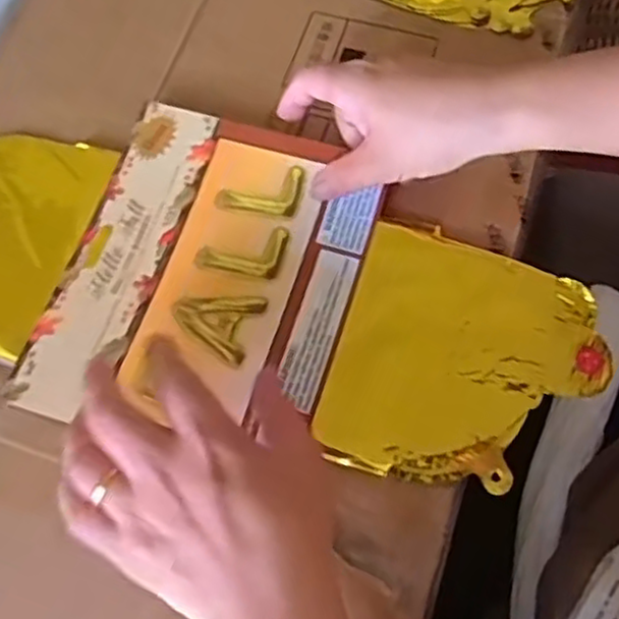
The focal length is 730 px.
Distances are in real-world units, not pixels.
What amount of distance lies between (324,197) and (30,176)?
0.185m

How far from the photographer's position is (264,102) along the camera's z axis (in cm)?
46.5

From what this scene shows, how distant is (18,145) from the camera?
0.473 metres

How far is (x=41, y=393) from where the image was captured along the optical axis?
41.6 centimetres

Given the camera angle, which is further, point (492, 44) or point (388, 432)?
point (492, 44)

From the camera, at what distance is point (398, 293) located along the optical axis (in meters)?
0.405

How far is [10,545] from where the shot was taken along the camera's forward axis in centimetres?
40.4

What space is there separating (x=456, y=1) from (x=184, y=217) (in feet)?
0.764

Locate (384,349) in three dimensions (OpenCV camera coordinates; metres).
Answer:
(0.043, 0.018, 0.397)

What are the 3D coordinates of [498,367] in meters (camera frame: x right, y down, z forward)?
(0.104, 0.028, 0.389)

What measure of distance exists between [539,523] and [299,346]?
0.887 feet

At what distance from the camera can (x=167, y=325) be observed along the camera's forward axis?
41.9cm

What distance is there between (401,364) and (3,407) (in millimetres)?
213

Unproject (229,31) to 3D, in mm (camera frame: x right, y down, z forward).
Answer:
(-52, -194, 485)

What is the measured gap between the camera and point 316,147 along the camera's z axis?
1.415 feet

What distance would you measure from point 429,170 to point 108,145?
20.8cm

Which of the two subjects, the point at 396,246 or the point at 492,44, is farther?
the point at 492,44

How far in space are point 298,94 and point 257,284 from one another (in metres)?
0.113

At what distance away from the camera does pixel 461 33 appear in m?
0.462

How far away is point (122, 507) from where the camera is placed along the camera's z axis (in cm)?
33.1
